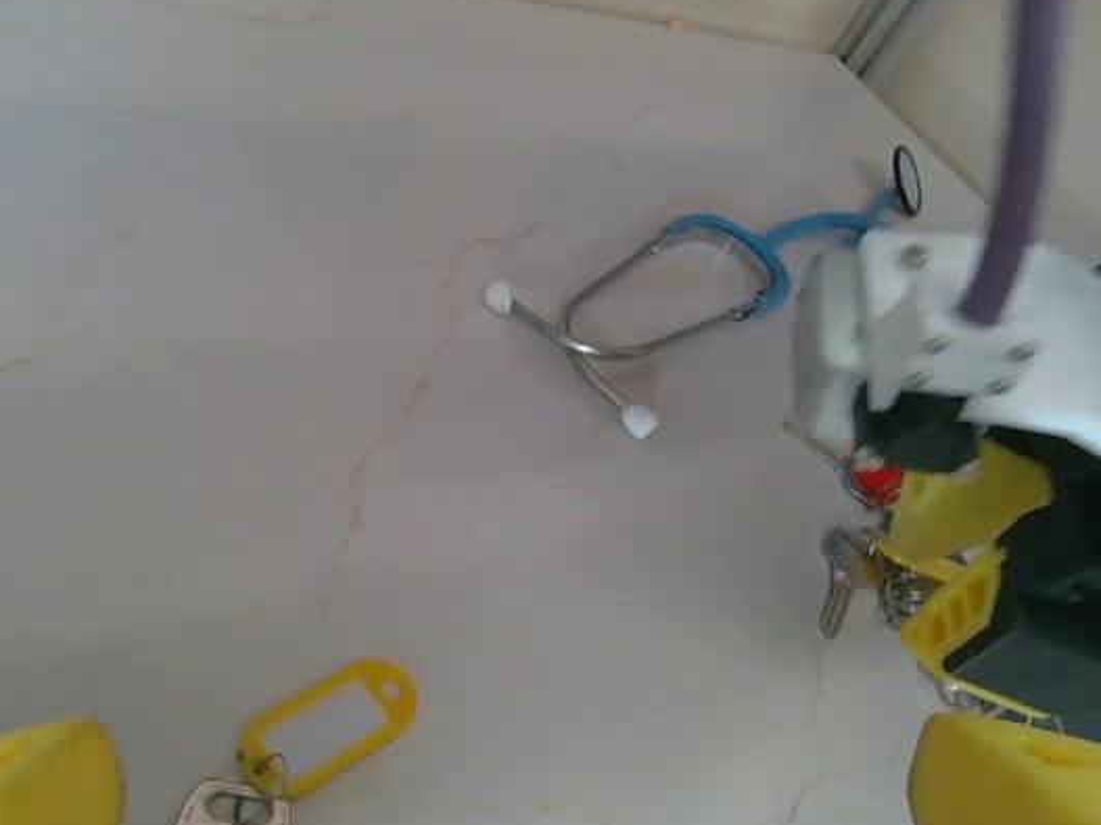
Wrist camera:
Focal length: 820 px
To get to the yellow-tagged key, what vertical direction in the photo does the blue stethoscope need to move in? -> down
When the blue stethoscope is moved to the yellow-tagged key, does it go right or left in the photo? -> left
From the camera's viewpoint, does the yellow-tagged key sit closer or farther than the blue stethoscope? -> closer
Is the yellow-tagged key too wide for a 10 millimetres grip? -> yes
